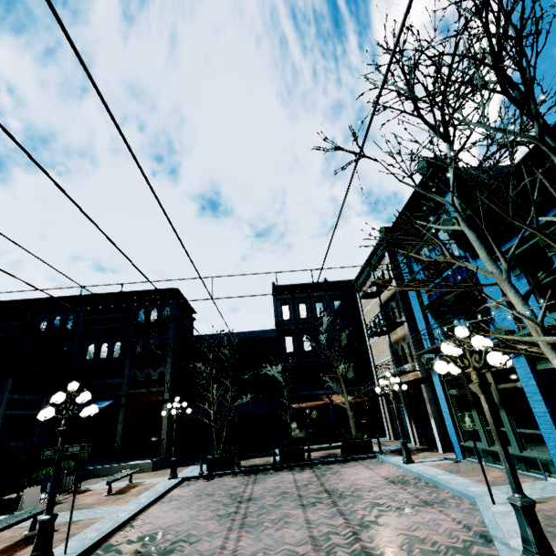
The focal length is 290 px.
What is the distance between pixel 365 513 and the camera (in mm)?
7607

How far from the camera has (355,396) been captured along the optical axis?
59.1 feet

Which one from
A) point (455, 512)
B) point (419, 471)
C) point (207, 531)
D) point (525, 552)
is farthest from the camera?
point (419, 471)

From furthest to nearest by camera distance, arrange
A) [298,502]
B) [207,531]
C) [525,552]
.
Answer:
1. [298,502]
2. [207,531]
3. [525,552]

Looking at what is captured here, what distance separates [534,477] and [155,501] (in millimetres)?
12560

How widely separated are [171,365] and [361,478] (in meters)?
15.5

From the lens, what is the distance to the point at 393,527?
21.7 ft

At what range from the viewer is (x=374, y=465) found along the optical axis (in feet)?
43.5

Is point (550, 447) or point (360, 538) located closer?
point (360, 538)

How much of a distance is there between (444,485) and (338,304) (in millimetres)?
19346

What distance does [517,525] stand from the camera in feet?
18.8

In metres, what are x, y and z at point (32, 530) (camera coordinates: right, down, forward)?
(-7.00, 7.23, 8.44)

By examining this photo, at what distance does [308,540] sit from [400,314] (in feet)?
43.9

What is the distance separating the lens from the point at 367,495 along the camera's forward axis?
29.8ft

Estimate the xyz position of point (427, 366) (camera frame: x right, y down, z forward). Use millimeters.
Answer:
(6975, 4143, 13492)

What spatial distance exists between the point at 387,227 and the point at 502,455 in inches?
509

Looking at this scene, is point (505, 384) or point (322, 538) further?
point (505, 384)

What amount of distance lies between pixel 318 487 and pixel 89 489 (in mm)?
11014

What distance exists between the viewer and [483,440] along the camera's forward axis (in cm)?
1068

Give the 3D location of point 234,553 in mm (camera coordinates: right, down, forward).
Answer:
(-921, 5831, 6182)

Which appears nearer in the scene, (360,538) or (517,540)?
(517,540)

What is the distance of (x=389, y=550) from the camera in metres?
5.63

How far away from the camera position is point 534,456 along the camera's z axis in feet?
27.8
